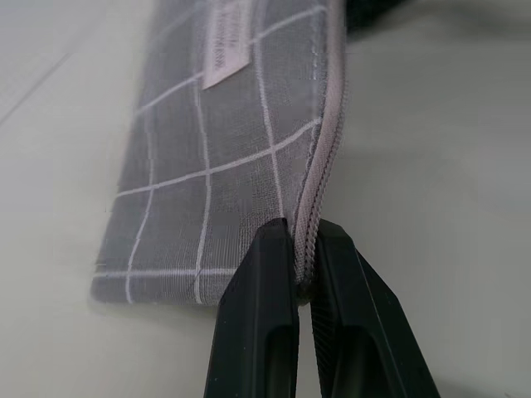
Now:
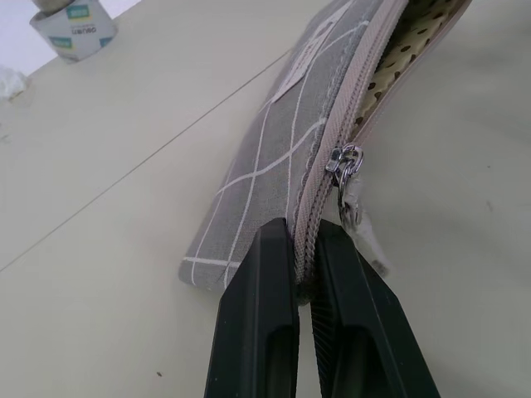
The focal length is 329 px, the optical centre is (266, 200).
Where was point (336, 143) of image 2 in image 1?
moved
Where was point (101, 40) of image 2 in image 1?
out of view
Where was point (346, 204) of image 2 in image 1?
moved
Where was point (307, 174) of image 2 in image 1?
moved
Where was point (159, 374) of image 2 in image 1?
out of view
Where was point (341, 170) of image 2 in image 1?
moved
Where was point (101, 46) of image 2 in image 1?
out of view
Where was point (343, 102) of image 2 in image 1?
moved
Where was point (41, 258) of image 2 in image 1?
out of view
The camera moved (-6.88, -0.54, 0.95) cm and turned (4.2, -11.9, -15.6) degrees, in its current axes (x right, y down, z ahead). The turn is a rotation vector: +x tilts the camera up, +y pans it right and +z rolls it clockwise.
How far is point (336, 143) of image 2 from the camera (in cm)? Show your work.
In image 1: it moved, so can't triangulate
Estimated depth ≈ 8.3 cm
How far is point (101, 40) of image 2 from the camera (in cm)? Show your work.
In image 1: out of view, so can't triangulate
Estimated depth ≈ 45.7 cm
